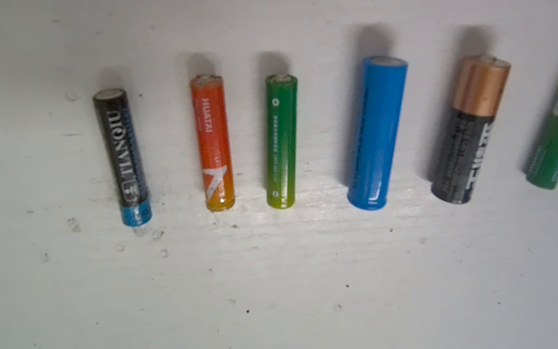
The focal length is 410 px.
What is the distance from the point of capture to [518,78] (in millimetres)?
147

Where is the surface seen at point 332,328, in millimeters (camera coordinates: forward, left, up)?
(188, -24, -64)

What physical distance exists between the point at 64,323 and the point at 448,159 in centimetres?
15.7

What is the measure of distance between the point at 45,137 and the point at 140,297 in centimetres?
6.9

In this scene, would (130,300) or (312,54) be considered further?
(130,300)

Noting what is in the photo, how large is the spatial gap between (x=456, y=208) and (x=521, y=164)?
1.16 inches

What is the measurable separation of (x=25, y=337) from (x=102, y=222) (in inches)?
2.39

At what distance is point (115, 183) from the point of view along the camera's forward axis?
0.422 ft

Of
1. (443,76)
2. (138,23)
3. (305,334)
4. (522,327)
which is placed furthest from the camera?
(522,327)

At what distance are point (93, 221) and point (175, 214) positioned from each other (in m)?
0.028

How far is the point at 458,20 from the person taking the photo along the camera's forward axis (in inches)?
5.25

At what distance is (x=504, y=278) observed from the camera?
0.634 ft

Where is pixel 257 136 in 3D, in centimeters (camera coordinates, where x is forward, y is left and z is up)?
(13.9, 0.8, 1.3)

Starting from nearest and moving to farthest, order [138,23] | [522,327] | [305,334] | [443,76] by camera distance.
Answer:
[138,23], [443,76], [305,334], [522,327]

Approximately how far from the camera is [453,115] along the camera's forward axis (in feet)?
0.468

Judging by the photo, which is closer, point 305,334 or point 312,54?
point 312,54

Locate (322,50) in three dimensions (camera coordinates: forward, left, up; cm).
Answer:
(13.0, -1.3, 3.7)

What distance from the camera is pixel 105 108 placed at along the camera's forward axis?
116 mm

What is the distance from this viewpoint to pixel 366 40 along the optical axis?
0.429 ft

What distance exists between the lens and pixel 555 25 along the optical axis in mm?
140

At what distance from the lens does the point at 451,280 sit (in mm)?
188

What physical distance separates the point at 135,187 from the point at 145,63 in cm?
3.7
